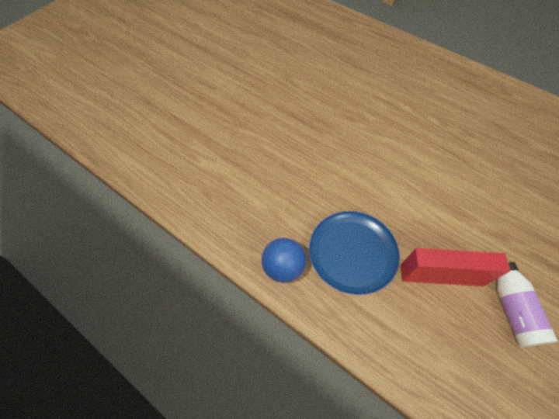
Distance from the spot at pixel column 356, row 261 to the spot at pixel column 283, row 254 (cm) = 13.3
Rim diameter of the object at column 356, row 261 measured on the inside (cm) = 13.8
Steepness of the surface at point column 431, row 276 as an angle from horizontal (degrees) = 90
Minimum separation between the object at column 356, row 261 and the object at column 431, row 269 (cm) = 0.5
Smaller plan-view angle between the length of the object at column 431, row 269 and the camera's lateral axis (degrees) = 3
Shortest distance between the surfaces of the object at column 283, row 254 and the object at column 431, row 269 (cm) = 15.0
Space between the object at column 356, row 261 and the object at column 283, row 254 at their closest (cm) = 1.3
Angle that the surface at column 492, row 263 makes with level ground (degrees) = 0
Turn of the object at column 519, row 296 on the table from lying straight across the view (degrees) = 84
